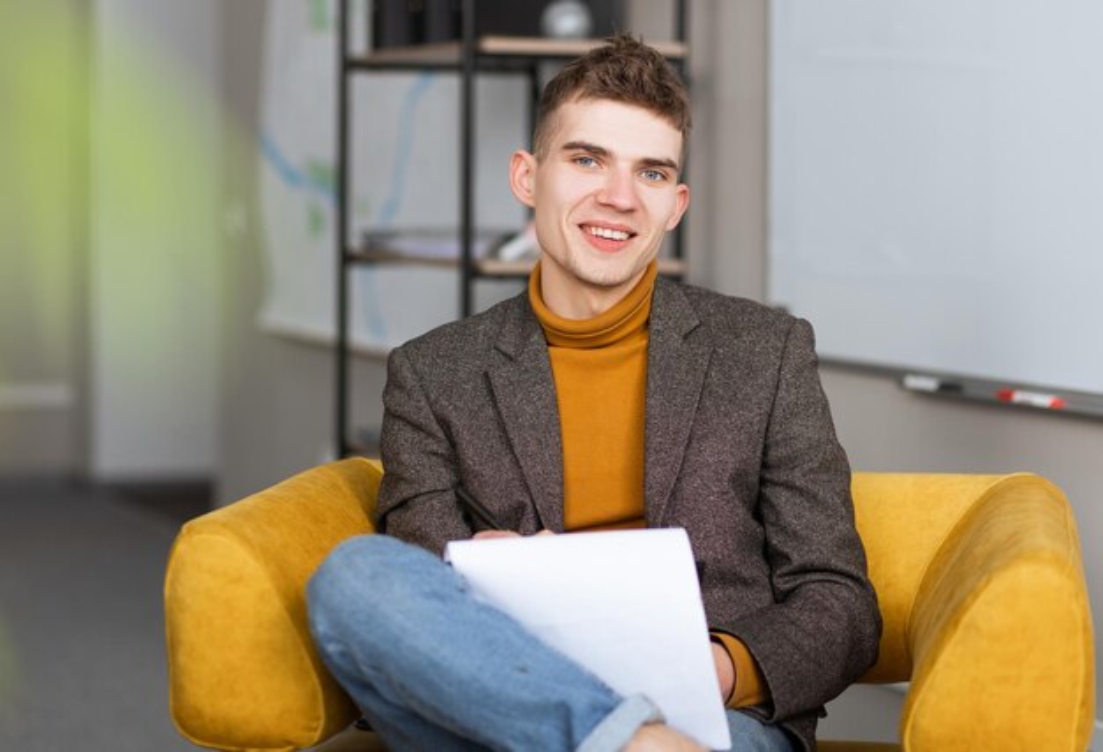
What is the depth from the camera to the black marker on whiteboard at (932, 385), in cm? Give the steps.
Edges: (900, 381), (963, 388)
Real span parallel to the image plane ≈ 10.5 cm
Span in the image = √((963 - 900)² + (388 - 381)²) = 63 px
Focal length ≈ 1820 px
Distance = focal length · real span / span in the image = 1820 · 10.5 / 63 = 303.3 cm
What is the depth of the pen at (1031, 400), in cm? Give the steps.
Edges: (996, 393), (1066, 404)
Real span parallel to the image plane ≈ 10.9 cm
Span in the image = √((1066 - 996)² + (404 - 393)²) = 71 px
Distance = focal length · real span / span in the image = 1820 · 10.9 / 71 = 279.4 cm
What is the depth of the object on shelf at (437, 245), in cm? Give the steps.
Edges: (360, 239), (509, 239)
Real span parallel to the image plane ≈ 33.3 cm
Span in the image = 509 - 360 = 149 px
Distance = focal length · real span / span in the image = 1820 · 33.3 / 149 = 406.8 cm
